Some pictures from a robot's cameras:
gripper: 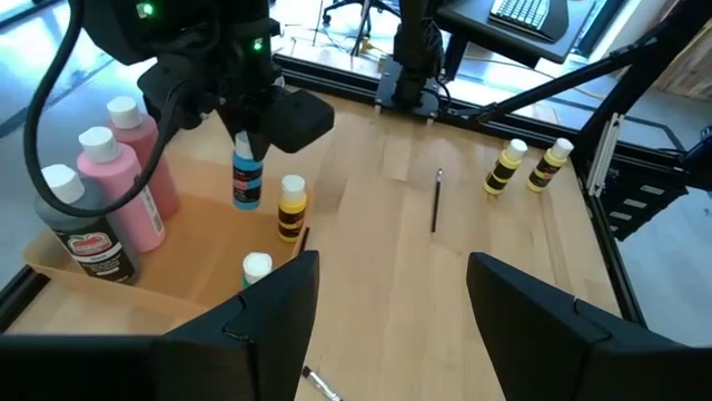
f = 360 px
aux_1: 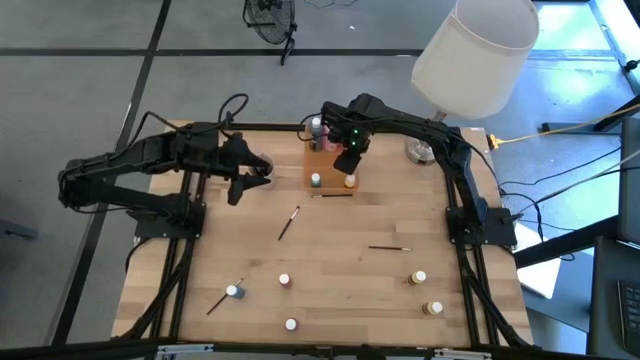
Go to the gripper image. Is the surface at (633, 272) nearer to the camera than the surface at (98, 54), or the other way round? surface at (633, 272)
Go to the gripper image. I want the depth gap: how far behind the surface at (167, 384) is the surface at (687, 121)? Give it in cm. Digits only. 272.7
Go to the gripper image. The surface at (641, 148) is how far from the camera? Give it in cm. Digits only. 75.1
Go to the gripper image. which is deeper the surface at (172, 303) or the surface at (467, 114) surface at (467, 114)
